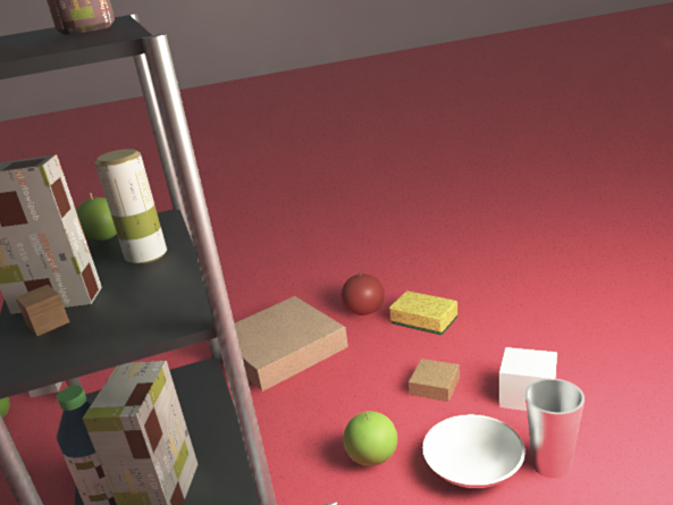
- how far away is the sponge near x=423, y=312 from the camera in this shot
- 107.9 cm.
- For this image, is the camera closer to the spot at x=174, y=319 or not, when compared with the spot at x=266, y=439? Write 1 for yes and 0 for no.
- 1
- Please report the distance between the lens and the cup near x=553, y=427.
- 72.0 cm.
